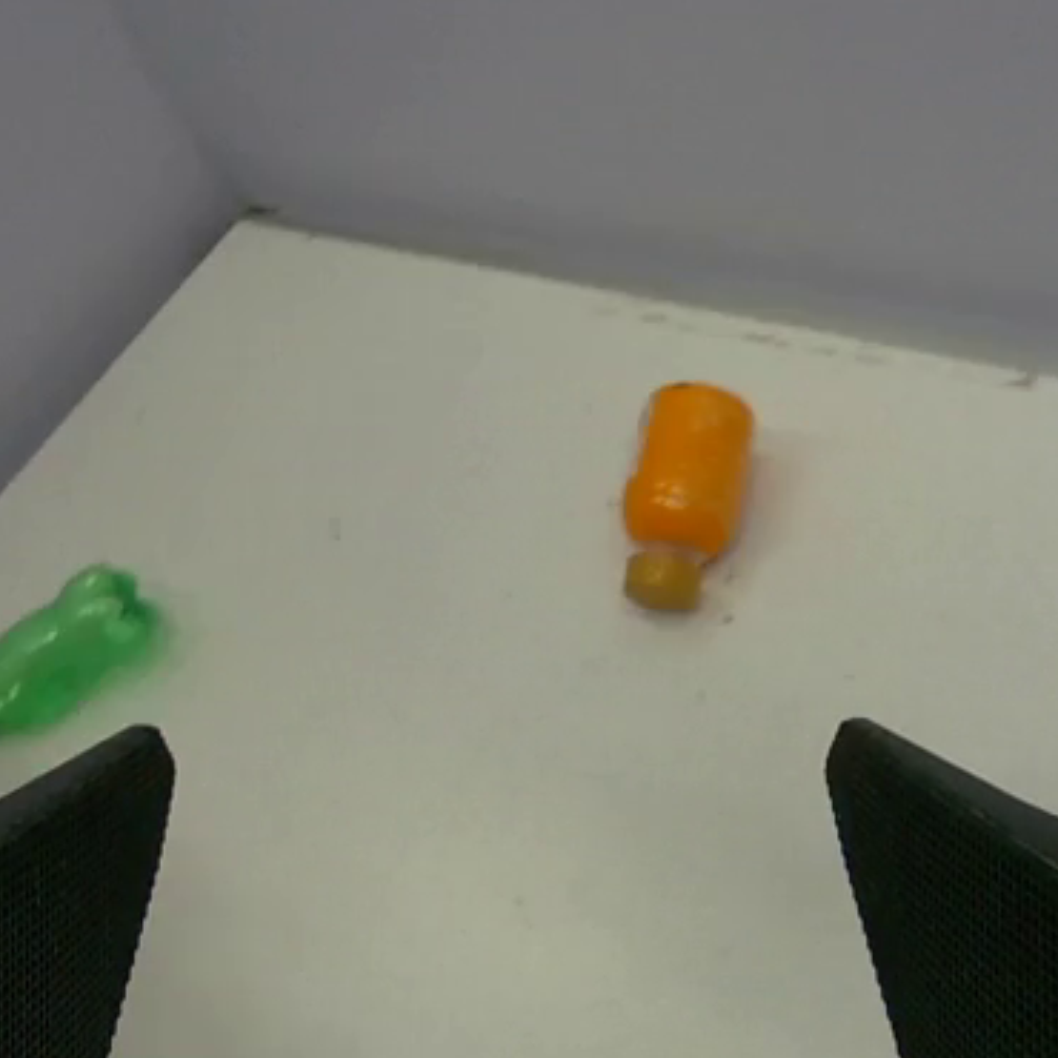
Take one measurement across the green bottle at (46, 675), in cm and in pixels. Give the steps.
Actual size ≈ 6.3 cm
Edges: (12, 625), (71, 710)
Size in the image = √((71 − 12)² + (710 − 625)²) = 103 px
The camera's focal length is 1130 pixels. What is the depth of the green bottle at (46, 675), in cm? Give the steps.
Depth = focal length × actual size / size in the image = 1130 × 6.3 / 103 = 69.1 cm
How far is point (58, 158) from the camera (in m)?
0.866
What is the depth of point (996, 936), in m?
0.099
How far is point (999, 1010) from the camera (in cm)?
9.8
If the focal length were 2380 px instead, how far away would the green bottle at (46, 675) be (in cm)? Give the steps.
Depth = focal length × actual size / size in the image = 2380 × 6.3 / 103 = 145.6 cm
